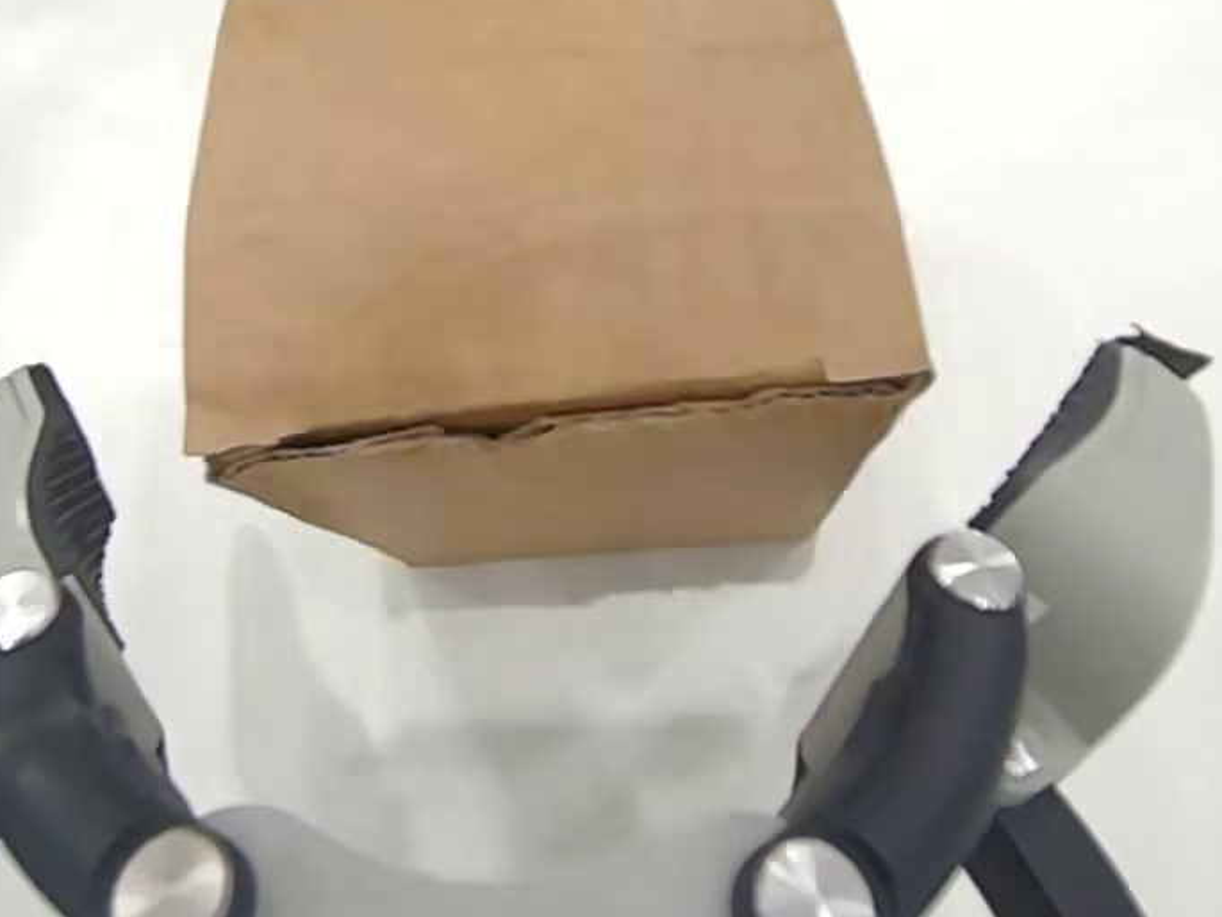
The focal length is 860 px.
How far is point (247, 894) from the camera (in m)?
0.060
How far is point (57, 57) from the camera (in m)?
0.250
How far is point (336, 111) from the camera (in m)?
0.105
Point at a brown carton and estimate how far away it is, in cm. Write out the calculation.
Position in the image: (546, 259)
Edges: (186, 299), (886, 174)
Span in pixels = √((886 - 186)² + (299 - 174)²) = 711 px
Real span ≈ 7.9 cm
Distance from the camera = focal length × real span / span in pixels = 860 × 7.9 / 711 = 9.6 cm
